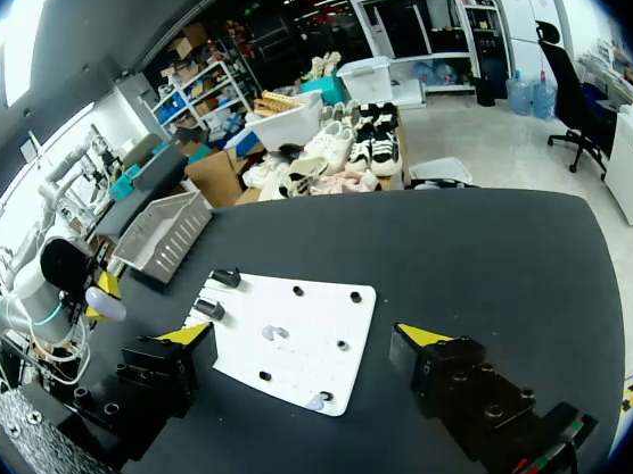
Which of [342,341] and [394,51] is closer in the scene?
[342,341]

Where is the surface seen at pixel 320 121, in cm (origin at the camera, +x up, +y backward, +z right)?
(62.5, -118.7, 2.7)

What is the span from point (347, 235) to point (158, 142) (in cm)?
385.4

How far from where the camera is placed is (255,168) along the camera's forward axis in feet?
3.535

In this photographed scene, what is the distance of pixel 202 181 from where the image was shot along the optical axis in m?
1.633

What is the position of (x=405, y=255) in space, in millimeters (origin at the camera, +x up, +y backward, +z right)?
(-24, -303, 119)

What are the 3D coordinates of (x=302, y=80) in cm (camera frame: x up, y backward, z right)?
(101.4, -131.0, -7.9)

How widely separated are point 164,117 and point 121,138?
994 millimetres

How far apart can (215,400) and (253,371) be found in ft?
0.258

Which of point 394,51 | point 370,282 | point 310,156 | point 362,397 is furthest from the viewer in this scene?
point 394,51

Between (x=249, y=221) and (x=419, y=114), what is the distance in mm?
2418

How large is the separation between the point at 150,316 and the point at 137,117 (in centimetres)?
507.3

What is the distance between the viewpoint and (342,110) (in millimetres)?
1159

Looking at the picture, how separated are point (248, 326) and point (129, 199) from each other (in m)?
1.795

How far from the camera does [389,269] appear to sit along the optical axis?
0.978 ft

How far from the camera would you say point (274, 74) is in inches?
124.04

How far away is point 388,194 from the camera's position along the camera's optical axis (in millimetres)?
391

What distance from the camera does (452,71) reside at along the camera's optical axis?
1955mm

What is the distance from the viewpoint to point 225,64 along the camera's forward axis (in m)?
2.579

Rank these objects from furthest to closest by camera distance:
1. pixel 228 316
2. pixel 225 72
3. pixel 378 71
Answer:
1. pixel 225 72
2. pixel 378 71
3. pixel 228 316

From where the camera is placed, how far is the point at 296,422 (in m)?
0.206

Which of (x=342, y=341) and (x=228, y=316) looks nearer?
(x=342, y=341)

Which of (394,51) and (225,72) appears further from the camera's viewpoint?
(225,72)
